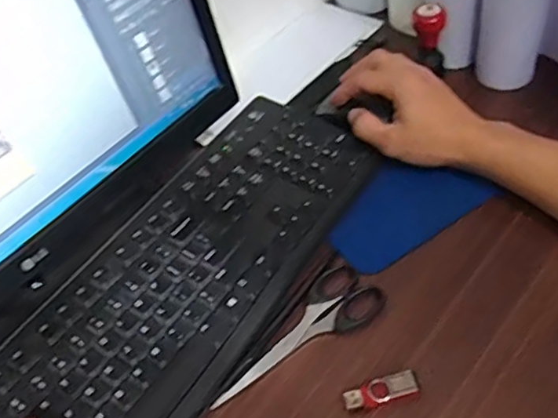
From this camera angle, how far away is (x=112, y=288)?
1.592 feet

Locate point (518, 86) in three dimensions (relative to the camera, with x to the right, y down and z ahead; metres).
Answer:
(0.260, -0.132, 0.639)

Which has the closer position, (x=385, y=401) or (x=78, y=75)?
(x=385, y=401)

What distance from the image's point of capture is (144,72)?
0.464m

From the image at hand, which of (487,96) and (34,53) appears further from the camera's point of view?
(487,96)

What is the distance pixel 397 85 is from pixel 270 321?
24.0 cm

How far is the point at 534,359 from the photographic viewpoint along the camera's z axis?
1.353 feet

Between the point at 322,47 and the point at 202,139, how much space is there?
0.705ft

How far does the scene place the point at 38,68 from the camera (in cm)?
44.0

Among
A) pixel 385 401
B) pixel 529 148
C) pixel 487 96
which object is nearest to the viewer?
pixel 385 401

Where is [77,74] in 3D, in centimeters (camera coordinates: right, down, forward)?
(-13.9, -9.3, 44.7)

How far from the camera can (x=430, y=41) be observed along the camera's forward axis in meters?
0.626

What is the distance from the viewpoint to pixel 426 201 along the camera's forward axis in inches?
20.59

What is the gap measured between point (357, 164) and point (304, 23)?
0.270 m

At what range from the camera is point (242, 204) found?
533 mm

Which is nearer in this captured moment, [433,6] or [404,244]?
[404,244]

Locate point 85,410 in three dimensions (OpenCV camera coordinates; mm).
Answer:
(-134, 141, 423)

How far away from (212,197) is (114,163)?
9.6 centimetres

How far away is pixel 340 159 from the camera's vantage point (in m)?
0.557

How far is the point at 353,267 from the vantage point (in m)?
0.499

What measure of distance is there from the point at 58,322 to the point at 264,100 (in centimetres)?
29.4

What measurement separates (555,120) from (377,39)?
0.232 metres

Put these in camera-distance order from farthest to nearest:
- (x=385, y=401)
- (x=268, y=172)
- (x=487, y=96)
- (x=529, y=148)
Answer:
(x=487, y=96) → (x=268, y=172) → (x=529, y=148) → (x=385, y=401)
